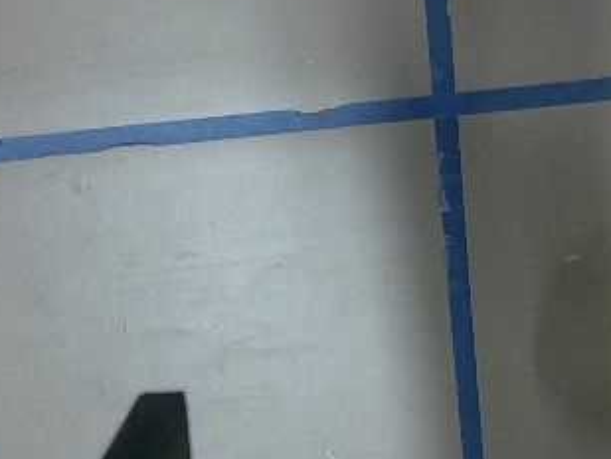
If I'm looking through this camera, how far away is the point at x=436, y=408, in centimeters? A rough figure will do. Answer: The depth is 43 cm.
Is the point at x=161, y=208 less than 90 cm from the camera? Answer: Yes.
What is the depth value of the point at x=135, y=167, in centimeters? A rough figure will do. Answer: About 40 cm.
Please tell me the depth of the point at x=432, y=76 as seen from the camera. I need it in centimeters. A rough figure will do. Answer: Roughly 38 cm.
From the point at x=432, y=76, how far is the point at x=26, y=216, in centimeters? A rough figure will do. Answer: approx 18 cm
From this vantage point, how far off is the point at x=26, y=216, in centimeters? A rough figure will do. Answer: Approximately 41 cm.
